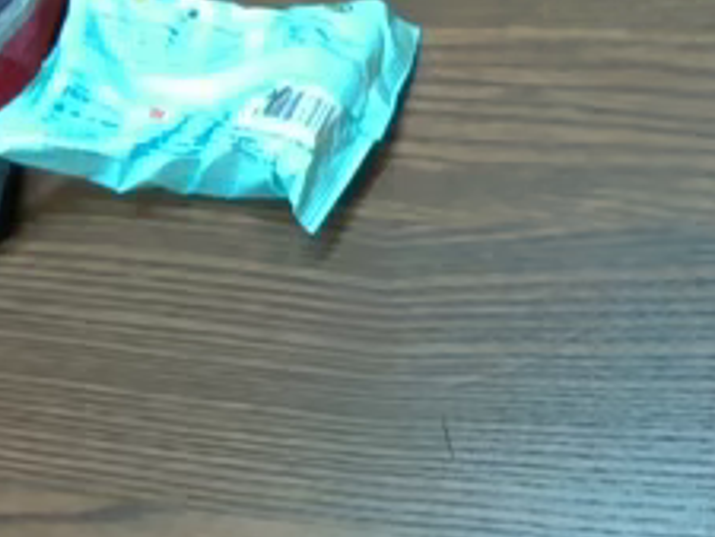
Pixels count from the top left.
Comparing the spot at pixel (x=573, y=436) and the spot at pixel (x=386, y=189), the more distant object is the spot at pixel (x=386, y=189).
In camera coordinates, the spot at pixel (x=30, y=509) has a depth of 28.8cm.
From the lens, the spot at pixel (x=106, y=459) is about 29.0cm away.
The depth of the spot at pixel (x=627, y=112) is 30.2cm.
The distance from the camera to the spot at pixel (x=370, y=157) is 31.7cm.
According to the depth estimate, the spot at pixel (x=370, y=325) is 29.0cm from the camera.
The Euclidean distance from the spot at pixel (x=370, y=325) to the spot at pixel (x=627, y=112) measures 9.9cm.
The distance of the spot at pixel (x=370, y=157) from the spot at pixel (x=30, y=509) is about 14.1cm.
